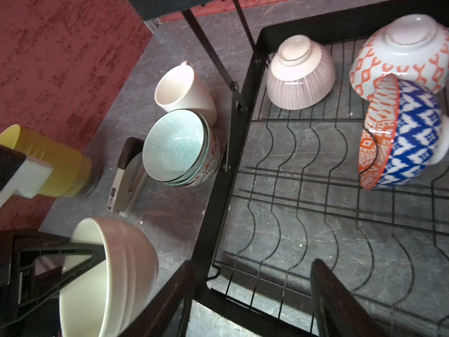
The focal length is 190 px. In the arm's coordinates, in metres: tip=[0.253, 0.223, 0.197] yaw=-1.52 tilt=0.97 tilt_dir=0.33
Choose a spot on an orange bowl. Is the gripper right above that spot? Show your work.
Orange bowl: pixel (403, 58)
Where the gripper would land: (301, 264)
Error right in the image ≈ 0.153 m
Error up in the image ≈ 0.202 m
Image right, in the arm's axes = (cos(yaw), sin(yaw)) = (cos(-1.52), sin(-1.52)) = (0.051, -0.999)
Image up, in the arm's axes = (-sin(yaw), cos(yaw)) = (0.999, 0.051)
Move = error right × image right + error up × image up = 0.153 × (0.051, -0.999) + 0.202 × (0.999, 0.051) = (0.210, -0.143) m
New position = tip + move = (0.253, 0.223) + (0.210, -0.143) = (0.463, 0.080) m
Length of the move = √(0.210² + (-0.143)²) = 0.254 m
Lined up (within 0.02 m)? 0.254 ≥ 0.02, so no
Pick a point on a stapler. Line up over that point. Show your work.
Stapler: pixel (125, 180)
Where the gripper would land: (301, 264)
Error right in the image ≈ -0.320 m
Error up in the image ≈ 0.143 m
Image right, in the arm's axes = (cos(yaw), sin(yaw)) = (cos(-1.52), sin(-1.52)) = (0.051, -0.999)
Image up, in the arm's axes = (-sin(yaw), cos(yaw)) = (0.999, 0.051)
Move = error right × image right + error up × image up = -0.320 × (0.051, -0.999) + 0.143 × (0.999, 0.051) = (0.127, 0.327) m
New position = tip + move = (0.253, 0.223) + (0.127, 0.327) = (0.380, 0.550) m
Length of the move = √(0.127² + 0.327²) = 0.351 m
Lined up to begin with (within 0.02 m)? 0.351 ≥ 0.02, so no
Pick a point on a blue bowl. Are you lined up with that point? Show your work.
Blue bowl: pixel (414, 136)
Where the gripper would land: (301, 264)
Error right in the image ≈ 0.120 m
Error up in the image ≈ 0.091 m
Image right, in the arm's axes = (cos(yaw), sin(yaw)) = (cos(-1.52), sin(-1.52)) = (0.051, -0.999)
Image up, in the arm's axes = (-sin(yaw), cos(yaw)) = (0.999, 0.051)
Move = error right × image right + error up × image up = 0.120 × (0.051, -0.999) + 0.091 × (0.999, 0.051) = (0.097, -0.115) m
New position = tip + move = (0.253, 0.223) + (0.097, -0.115) = (0.350, 0.108) m
Length of the move = √(0.097² + (-0.115)²) = 0.150 m
Lined up (within 0.02 m)? 0.150 ≥ 0.02, so no
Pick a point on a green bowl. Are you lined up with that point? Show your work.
Green bowl: pixel (173, 146)
Where the gripper would land: (301, 264)
Error right in the image ≈ -0.193 m
Error up in the image ≈ 0.179 m
Image right, in the arm's axes = (cos(yaw), sin(yaw)) = (cos(-1.52), sin(-1.52)) = (0.051, -0.999)
Image up, in the arm's axes = (-sin(yaw), cos(yaw)) = (0.999, 0.051)
Move = error right × image right + error up × image up = -0.193 × (0.051, -0.999) + 0.179 × (0.999, 0.051) = (0.169, 0.202) m
New position = tip + move = (0.253, 0.223) + (0.169, 0.202) = (0.422, 0.425) m
Length of the move = √(0.169² + 0.202²) = 0.263 m
Lined up (within 0.02 m)? 0.263 ≥ 0.02, so no
